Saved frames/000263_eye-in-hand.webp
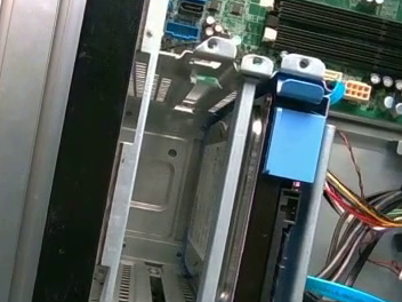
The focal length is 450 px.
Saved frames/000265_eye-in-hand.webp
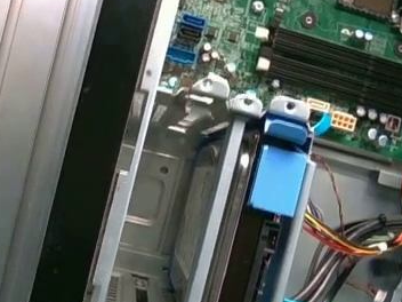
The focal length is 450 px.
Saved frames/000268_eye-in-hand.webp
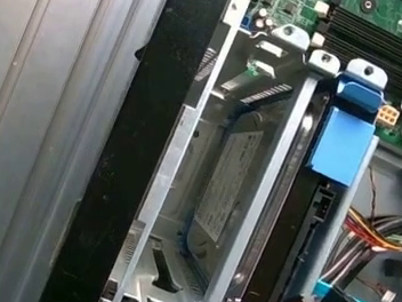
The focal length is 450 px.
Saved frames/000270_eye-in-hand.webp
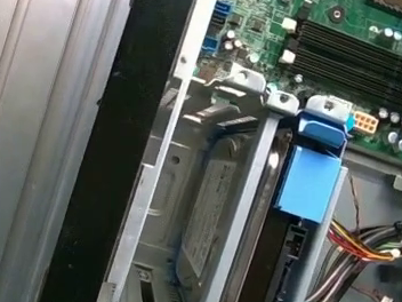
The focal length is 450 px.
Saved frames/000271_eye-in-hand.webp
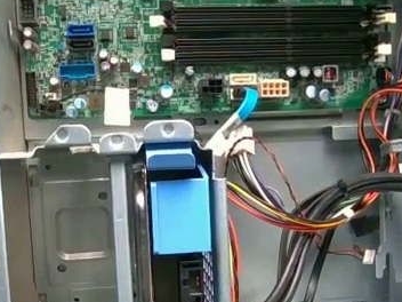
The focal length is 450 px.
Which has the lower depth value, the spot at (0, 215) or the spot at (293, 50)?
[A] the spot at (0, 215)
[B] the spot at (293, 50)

A

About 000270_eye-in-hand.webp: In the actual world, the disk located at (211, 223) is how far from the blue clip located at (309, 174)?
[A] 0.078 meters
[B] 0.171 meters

A

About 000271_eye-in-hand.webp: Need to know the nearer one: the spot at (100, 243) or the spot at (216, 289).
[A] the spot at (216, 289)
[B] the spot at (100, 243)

A

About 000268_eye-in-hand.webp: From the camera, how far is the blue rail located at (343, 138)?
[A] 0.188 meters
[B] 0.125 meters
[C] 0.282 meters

A

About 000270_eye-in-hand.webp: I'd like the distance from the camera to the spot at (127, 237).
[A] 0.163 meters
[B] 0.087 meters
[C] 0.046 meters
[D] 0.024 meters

A

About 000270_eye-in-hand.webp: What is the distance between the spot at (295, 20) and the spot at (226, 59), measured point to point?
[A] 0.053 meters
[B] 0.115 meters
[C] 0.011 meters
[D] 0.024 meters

A

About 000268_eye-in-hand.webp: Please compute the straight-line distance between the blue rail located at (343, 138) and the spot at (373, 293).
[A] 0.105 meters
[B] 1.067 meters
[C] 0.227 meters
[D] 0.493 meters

C

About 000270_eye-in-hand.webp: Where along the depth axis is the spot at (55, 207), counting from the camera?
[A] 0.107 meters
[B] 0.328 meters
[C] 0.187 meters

B

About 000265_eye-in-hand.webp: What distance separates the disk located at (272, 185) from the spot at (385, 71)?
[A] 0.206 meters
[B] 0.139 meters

A

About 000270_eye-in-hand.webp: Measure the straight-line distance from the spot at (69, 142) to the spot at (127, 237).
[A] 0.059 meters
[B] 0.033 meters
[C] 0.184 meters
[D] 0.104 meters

C

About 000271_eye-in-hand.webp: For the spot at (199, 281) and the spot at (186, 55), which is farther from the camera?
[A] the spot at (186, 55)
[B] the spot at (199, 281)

A

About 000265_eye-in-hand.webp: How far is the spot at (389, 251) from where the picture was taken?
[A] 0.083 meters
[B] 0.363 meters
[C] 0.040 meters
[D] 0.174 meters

B

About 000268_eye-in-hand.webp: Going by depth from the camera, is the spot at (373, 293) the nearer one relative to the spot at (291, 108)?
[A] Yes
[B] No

B

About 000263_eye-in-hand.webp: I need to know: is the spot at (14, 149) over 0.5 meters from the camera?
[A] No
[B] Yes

A

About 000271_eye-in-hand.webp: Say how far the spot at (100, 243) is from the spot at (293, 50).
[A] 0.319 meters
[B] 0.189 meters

B

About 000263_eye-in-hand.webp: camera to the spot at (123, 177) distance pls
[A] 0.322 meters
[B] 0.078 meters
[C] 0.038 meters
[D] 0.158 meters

D

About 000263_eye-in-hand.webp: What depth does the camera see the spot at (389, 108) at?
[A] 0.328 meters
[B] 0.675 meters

A

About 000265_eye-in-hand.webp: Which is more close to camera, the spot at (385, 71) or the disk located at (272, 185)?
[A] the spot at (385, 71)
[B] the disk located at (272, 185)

B

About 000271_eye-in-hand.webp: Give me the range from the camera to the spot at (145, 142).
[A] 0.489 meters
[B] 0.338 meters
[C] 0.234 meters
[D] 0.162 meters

D

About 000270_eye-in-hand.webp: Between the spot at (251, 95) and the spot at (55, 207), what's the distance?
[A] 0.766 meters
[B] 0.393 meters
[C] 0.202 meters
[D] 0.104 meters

C

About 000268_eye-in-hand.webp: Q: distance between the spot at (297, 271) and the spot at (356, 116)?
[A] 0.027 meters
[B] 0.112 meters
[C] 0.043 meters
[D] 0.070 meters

D

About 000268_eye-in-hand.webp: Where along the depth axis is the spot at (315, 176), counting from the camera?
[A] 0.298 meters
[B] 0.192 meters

B

